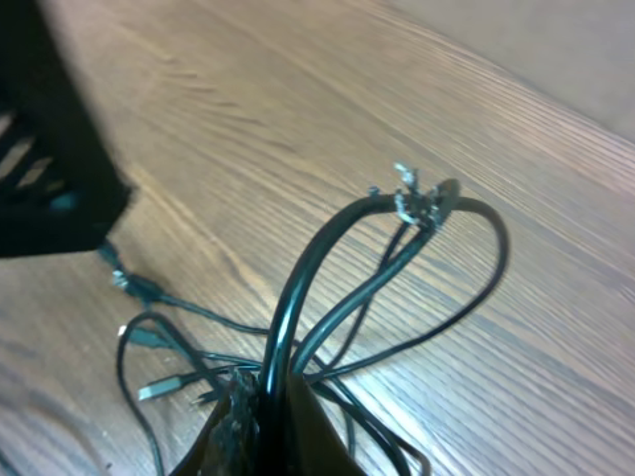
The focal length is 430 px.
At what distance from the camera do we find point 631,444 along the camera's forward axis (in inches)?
12.97

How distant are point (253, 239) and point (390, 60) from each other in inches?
10.82

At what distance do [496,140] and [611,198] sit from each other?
0.385 ft

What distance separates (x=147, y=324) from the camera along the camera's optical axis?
0.327 metres

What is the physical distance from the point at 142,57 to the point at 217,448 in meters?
0.496

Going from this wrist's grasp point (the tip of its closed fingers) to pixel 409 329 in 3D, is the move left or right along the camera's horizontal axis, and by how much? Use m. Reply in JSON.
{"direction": "right", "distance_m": 0.081}

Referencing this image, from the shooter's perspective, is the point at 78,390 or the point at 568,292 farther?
the point at 568,292

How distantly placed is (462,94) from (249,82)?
23.1 cm

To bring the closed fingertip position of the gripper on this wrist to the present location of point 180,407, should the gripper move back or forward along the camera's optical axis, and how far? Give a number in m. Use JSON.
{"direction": "forward", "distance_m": 0.209}

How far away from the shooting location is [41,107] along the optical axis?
57 mm

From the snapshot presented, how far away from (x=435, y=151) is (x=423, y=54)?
0.141m

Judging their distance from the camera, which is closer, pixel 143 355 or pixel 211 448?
pixel 211 448

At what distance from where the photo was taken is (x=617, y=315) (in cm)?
37.6

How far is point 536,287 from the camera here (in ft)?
1.248

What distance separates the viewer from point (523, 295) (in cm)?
37.5

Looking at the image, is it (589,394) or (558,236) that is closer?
(589,394)

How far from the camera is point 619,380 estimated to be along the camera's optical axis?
1.152ft

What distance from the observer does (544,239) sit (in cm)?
40.3

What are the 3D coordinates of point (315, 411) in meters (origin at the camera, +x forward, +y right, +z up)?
(0.074, -0.001, -0.030)

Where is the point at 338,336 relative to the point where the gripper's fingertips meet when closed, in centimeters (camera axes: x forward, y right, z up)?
(24.6, 2.4, -4.3)

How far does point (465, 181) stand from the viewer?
42.4 centimetres

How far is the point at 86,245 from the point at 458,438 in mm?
312

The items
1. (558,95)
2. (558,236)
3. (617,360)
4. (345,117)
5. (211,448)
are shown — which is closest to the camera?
(211,448)

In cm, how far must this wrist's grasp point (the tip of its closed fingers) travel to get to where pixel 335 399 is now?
24.1

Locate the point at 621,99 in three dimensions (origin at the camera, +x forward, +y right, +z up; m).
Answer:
(0.455, 0.302, 0.138)

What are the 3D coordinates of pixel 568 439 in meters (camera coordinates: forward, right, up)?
(0.326, 0.179, -0.145)

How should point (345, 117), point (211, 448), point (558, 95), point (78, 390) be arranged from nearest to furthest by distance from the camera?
point (211, 448)
point (78, 390)
point (345, 117)
point (558, 95)
